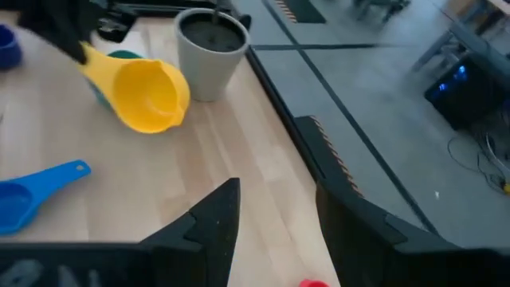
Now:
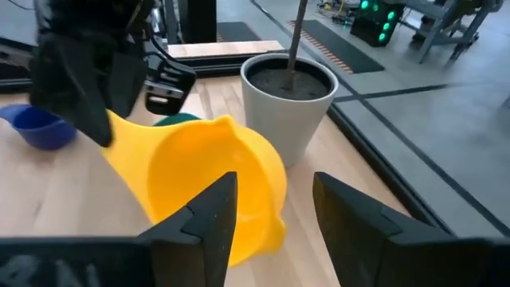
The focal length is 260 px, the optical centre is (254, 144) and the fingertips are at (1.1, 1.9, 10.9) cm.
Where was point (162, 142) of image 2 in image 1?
[119, 70]
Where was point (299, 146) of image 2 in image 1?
[219, 86]
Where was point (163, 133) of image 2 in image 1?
[119, 64]
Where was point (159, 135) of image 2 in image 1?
[117, 64]
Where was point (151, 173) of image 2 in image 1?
[116, 92]
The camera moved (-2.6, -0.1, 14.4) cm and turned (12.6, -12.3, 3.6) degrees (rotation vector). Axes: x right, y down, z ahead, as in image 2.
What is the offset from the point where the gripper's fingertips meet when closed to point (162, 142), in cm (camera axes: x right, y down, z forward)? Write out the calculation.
Same point in image 1: (119, 70)
Lens distortion: small, but the shift is too small to rely on once the turn is undone
Depth by eye ≈ 14.1 cm
Right of the camera = (x − centre x) × depth ÷ focal length = (162 − 254) × 14.1 ÷ 260 = -5.0 cm
Down from the camera = (y − centre y) × depth ÷ focal length = (142 − 144) × 14.1 ÷ 260 = -0.1 cm
Offset = (right, down, depth) − fingertips = (-5.0, -0.1, 14.1) − (1.1, 1.9, 10.9) = (-6.1, -2.0, 3.2) cm
Between the fingers? no
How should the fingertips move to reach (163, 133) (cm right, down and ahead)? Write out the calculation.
Same point in image 1: (119, 64)
Lens distortion: small
Corrected for the turn = (119, 64) rotated by (-12.6, 12.3, -3.6) degrees = (185, 133)
Parallax in x = 185 − 163 = 22 px
Pixels from centre = 185 − 254 = -69 px
Depth = (focal length × move right − pixels from centre × move ahead) ÷ parallax = (260 × (-2.6) − (-69) × 14.4) ÷ 22 = (-676 − (-993.6)) ÷ 22 = 317.6 ÷ 22 = 14.4 cm
Right of the camera = (x − centre x) × depth ÷ focal length = (163 − 254) × 14.4 ÷ 260 = -5.0 cm
Down from the camera = (y − centre y) × depth ÷ focal length = (133 − 144) × 14.4 ÷ 260 = -0.6 cm
Offset = (right, down, depth) − fingertips = (-5.0, -0.6, 14.4) − (1.1, 1.9, 10.9) = (-6.1, -2.5, 3.5) cm
Between the fingers? no
